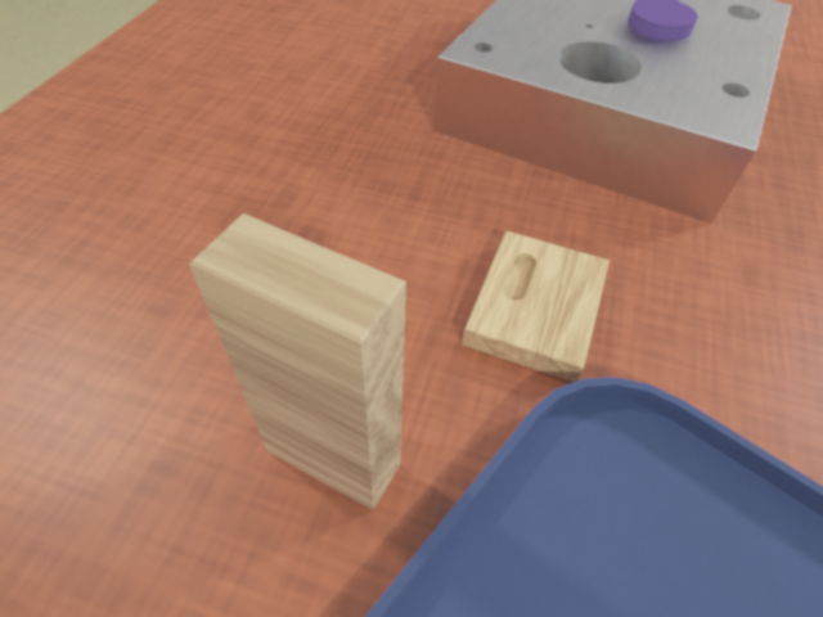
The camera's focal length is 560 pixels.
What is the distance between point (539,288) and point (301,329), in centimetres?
14.7
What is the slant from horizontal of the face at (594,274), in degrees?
0
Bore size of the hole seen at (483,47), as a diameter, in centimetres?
1.1
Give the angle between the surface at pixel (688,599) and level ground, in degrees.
0
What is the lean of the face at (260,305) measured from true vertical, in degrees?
0
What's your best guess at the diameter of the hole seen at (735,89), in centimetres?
1.4
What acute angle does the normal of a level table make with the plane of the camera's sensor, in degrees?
52
